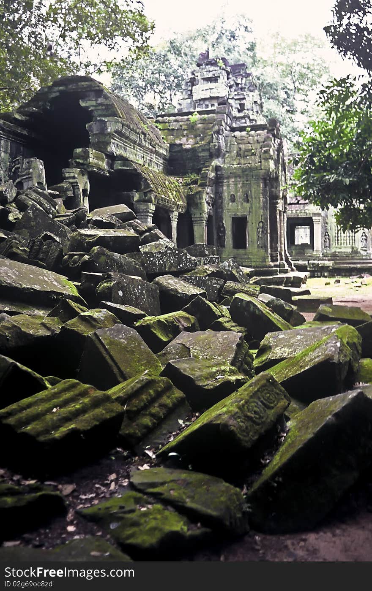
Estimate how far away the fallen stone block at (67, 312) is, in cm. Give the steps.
Opposite edges: (47, 316), (88, 310)
Actual span ~ 37.9 cm
Span in the image = sqrt((88 - 47)**2 + (316 - 310)**2) = 41 px
Focal length ~ 450 px
Distance = focal length * actual span / span in the image = 450 * 37.9 / 41 = 416.0 cm
